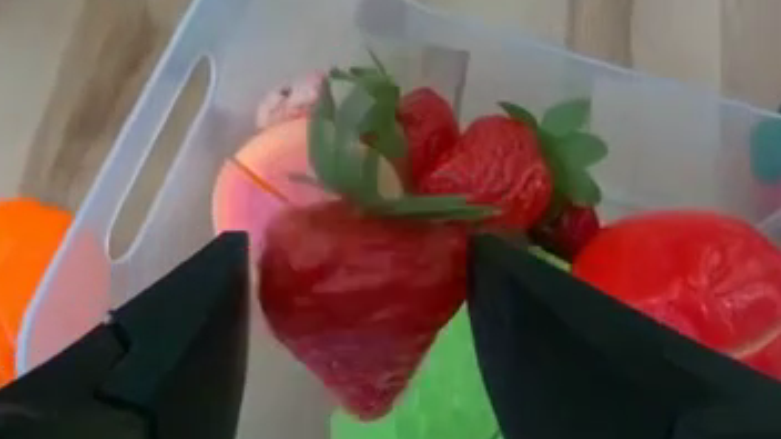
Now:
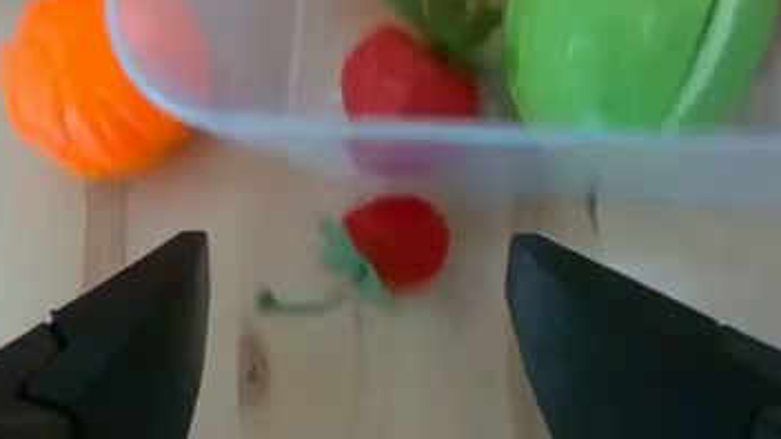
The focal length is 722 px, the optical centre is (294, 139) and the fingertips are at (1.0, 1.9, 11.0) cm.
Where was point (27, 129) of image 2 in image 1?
out of view
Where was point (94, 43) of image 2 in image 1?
[11, 274]
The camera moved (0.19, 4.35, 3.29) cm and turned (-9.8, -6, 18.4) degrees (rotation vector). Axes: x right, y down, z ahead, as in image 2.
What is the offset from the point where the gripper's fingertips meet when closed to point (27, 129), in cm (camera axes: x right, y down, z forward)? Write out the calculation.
Same point in image 1: out of view, so can't triangulate
Depth by eye ≈ 17.4 cm
Right of the camera = (x - centre x) × depth / focal length = (27 - 294) × 17.4 / 722 = -6.4 cm
Down from the camera = (y - centre y) × depth / focal length = (129 - 139) × 17.4 / 722 = -0.2 cm
Offset = (right, down, depth) - fingertips = (-6.4, -0.2, 17.4) - (1.0, 1.9, 11.0) = (-7.4, -2.1, 6.4) cm
If I closed now, would that point be between the fingertips? no
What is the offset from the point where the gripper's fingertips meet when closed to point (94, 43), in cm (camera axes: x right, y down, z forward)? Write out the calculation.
Same point in image 1: (11, 274)
Lens distortion: small
Without the rotation = (11, 274) rotated by (9.8, 6, -18.4) degrees = (134, 214)
Shift in y = 214 - 43 = 171 px
Pixels from centre = 214 - 139 = 75 px
Depth = (focal length × move down - pixels from centre × move ahead) / shift = (722 × 4.35 - 75 × 3.29) / 171 = (3140.7 - 246.75) / 171 = 2893.95 / 171 = 16.9 cm
Right of the camera = (x - centre x) × depth / focal length = (94 - 294) × 16.9 / 722 = -4.7 cm
Down from the camera = (y - centre y) × depth / focal length = (43 - 139) × 16.9 / 722 = -2.2 cm
Offset = (right, down, depth) - fingertips = (-4.7, -2.2, 16.9) - (1.0, 1.9, 11.0) = (-5.7, -4.1, 5.9) cm
If I closed now, would that point be between the fingertips? no
